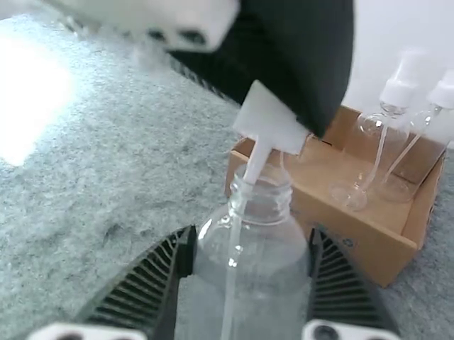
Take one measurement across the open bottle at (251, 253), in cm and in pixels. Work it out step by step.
Physical size ~ 4.2 cm
Edge pixels: (196, 248), (308, 260)
Size in the image = sqrt((308 - 196)**2 + (260 - 248)**2) = 113 px
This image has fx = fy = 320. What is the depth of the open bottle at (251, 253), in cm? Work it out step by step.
Distance = focal length * physical size / size in the image = 320 * 4.2 / 113 = 11.9 cm
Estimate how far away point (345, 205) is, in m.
0.31
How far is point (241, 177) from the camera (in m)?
0.11
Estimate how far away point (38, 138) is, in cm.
34.2
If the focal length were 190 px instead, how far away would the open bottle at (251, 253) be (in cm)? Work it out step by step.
Distance = focal length * physical size / size in the image = 190 * 4.2 / 113 = 7.1 cm
